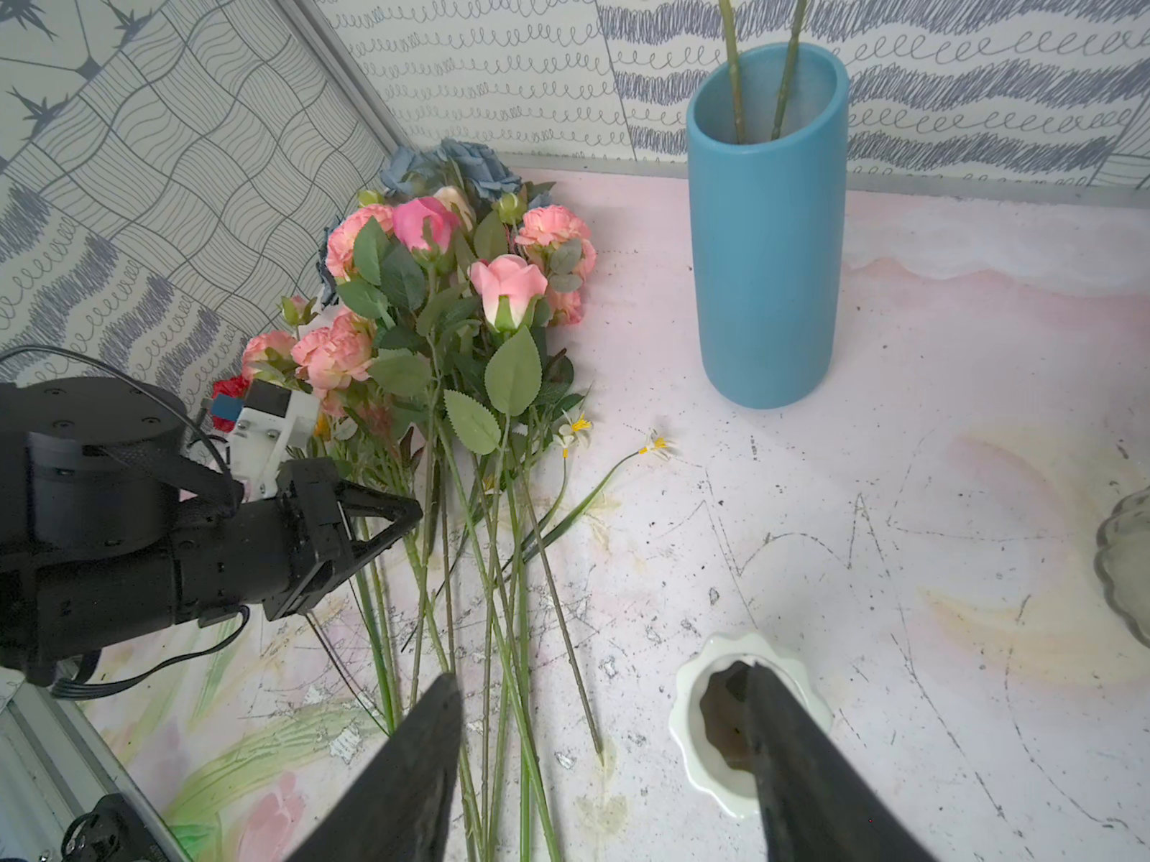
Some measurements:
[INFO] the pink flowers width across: 5.5cm.
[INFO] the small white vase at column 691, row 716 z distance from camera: 16.7cm.
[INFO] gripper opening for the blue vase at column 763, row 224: 7.9cm.
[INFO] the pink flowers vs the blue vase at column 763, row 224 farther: The pink flowers.
